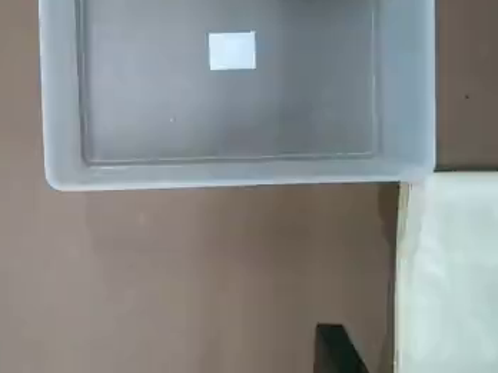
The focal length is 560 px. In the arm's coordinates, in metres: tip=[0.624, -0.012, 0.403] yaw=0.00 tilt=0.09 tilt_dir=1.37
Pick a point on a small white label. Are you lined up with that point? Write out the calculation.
Small white label: at (231, 50)
Going straight down, the gripper lands at: (175, 188)
Offset right in the picture ~ 0.056 m
Offset up in the picture ~ 0.138 m
Picture right, in the arm's axes = (cos(yaw), sin(yaw)) = (cos(0.00), sin(0.00)) = (1.000, 0.000)
Picture up, in the arm's axes = (-sin(yaw), cos(yaw)) = (0.000, 1.000)
Move = offset right * picture right + offset up * picture up = 0.056 * (1.000, 0.000) + 0.138 * (0.000, 1.000) = (0.056, 0.138) m
New position = tip + move = (0.624, -0.012) + (0.056, 0.138) = (0.680, 0.126) m
Distance to move = sqrt(0.056**2 + 0.138**2) = 0.149 m
Lined up (within 0.02 m)? 0.149 >= 0.02, so no
